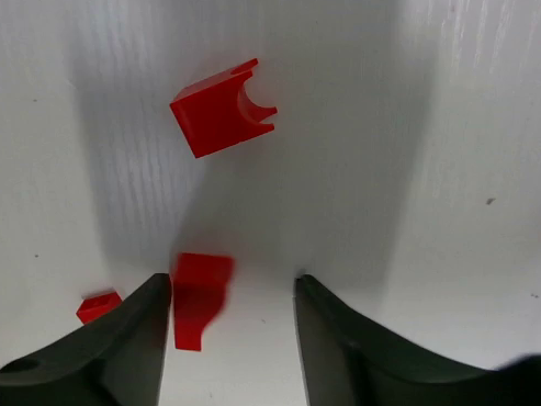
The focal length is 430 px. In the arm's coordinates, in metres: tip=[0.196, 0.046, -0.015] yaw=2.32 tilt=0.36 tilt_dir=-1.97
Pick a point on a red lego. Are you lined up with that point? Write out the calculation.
Red lego: pixel (216, 116)
Going straight down, the gripper lands at: (230, 283)
Error right in the image ≈ -0.002 m
Error up in the image ≈ 0.062 m
Image right, in the arm's axes = (cos(yaw), sin(yaw)) = (cos(2.32), sin(2.32)) = (-0.681, 0.732)
Image up, in the arm's axes = (-sin(yaw), cos(yaw)) = (-0.732, -0.681)
Move = error right · image right + error up · image up = -0.002 · (-0.681, 0.732) + 0.062 · (-0.732, -0.681) = (-0.044, -0.044) m
Goal = tip + move = (0.196, 0.046) + (-0.044, -0.044) = (0.152, 0.002) m
Length of the move = √((-0.044)² + (-0.044)²) = 0.062 m
Lined up (within 0.02 m)? 0.062 ≥ 0.02, so no
